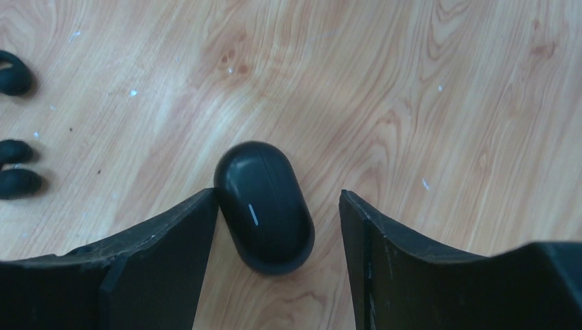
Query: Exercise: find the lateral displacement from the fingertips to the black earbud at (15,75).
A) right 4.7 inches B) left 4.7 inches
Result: B
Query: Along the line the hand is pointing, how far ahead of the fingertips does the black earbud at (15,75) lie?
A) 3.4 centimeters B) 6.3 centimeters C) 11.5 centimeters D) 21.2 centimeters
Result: A
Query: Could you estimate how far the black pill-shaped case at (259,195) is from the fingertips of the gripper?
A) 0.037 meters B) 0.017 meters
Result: B
